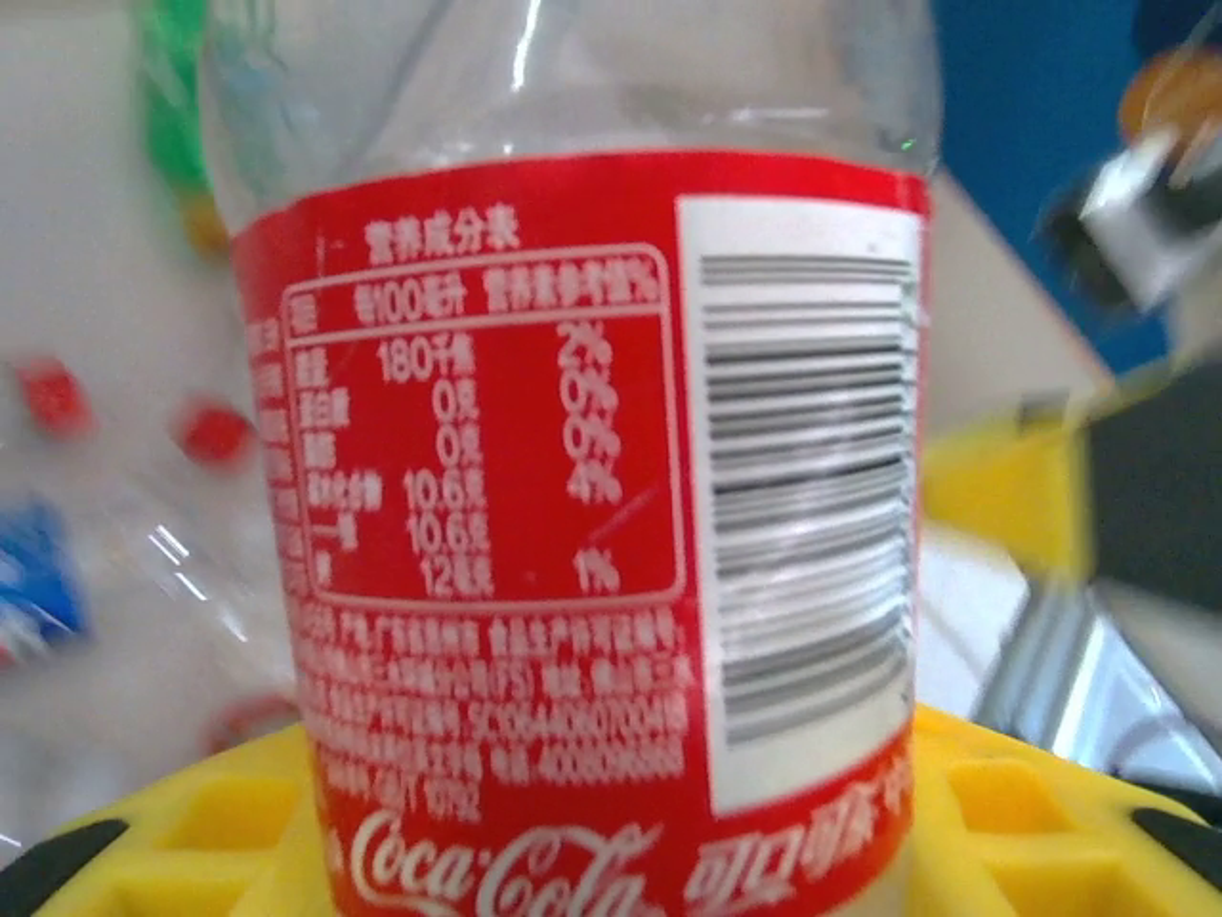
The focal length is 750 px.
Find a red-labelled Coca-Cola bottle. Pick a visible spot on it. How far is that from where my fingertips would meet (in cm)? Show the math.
Where the fingertips would meet: at (624, 737), depth ~ 9.4 cm
Red-labelled Coca-Cola bottle: at (575, 537), depth ~ 5.0 cm
Ahead = object depth - fingertip depth = 5.0 - 9.4 = -4.4 cm
Right of the fingertips ~ -0.4 cm
Down from the fingertips ~ -3.0 cm
Straight-line distance = sqrt(ahead**2 + right**2 + down**2) = sqrt((-4.4)**2 + (-0.4)**2 + (-3.0)**2) = 5.3 cm
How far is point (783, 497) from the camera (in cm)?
5.3
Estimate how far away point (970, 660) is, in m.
0.56
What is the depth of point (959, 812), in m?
0.06
